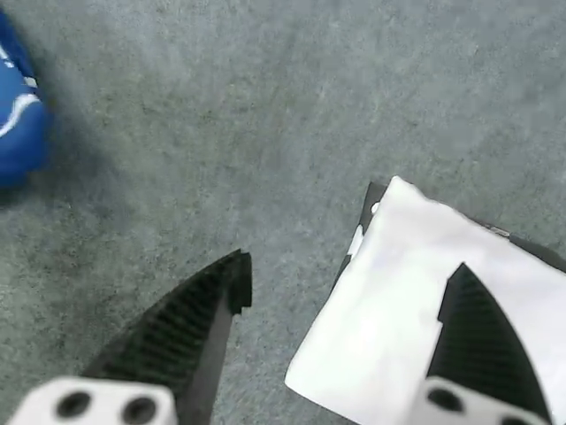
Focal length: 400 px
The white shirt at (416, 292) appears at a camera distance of 0.26 metres.
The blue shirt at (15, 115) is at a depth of 0.19 metres.
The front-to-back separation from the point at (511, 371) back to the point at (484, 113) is 0.20 metres.
